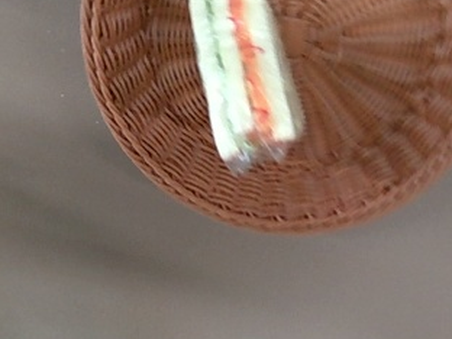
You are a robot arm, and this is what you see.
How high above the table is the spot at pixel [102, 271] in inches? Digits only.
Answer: 0.0
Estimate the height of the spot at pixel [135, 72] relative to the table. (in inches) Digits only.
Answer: 1.1
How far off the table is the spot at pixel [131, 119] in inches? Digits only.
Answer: 1.7
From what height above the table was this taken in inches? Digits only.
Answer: 17.8
